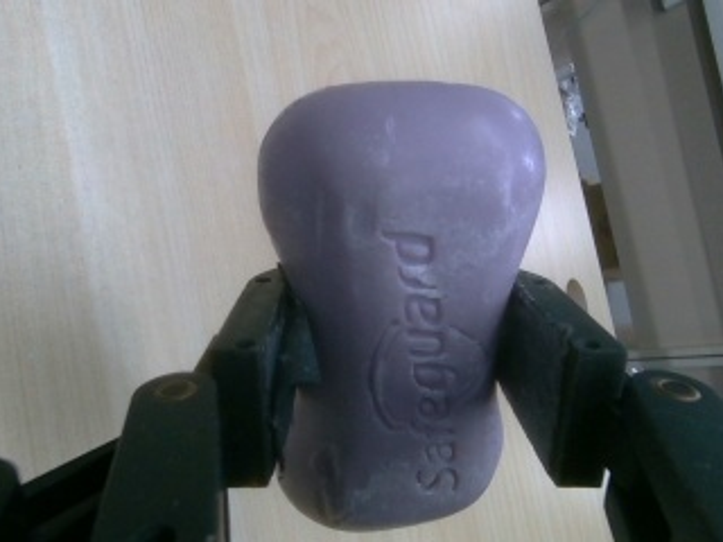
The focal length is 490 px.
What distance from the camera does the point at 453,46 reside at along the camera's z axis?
1.201 feet

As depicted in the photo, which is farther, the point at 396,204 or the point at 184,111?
the point at 184,111

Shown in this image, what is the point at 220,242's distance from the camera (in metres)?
0.201

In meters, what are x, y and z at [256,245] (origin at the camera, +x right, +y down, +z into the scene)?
(-0.046, -0.011, 0.213)

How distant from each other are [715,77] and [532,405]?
894 mm

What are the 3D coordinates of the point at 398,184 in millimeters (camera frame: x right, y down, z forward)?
(5, -12, 68)

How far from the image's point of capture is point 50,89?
0.532ft

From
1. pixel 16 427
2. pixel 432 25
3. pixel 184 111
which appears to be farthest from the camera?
pixel 432 25

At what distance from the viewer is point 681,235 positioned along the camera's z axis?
79.4 centimetres

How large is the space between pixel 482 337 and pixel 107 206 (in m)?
0.146

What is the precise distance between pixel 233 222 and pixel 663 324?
2.710ft

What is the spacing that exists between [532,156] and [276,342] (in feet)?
0.153

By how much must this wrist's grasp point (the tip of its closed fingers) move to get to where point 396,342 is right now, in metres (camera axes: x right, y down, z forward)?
(-0.001, 0.002, -0.036)

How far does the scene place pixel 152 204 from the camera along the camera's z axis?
0.182m

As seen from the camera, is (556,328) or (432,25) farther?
(432,25)

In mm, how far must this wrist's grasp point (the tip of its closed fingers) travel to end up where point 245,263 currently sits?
111

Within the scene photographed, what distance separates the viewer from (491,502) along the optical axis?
31.4cm

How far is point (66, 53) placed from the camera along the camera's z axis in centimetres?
16.7

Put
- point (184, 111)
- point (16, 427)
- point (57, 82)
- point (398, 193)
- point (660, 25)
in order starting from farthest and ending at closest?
point (660, 25) > point (184, 111) > point (57, 82) > point (16, 427) > point (398, 193)

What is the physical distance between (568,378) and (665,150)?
906 millimetres

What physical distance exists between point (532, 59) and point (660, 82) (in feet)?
1.560

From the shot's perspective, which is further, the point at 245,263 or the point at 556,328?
the point at 245,263

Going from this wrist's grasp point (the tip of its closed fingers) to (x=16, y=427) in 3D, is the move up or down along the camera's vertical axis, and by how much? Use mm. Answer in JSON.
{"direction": "down", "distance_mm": 38}

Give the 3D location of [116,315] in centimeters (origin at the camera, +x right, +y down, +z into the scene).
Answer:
(-8.5, 1.5, 16.7)

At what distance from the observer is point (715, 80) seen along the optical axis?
0.746 m

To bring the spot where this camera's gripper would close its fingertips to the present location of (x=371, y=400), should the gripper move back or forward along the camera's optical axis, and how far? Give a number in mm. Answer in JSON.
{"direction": "back", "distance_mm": 32}

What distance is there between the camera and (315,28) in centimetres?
26.1
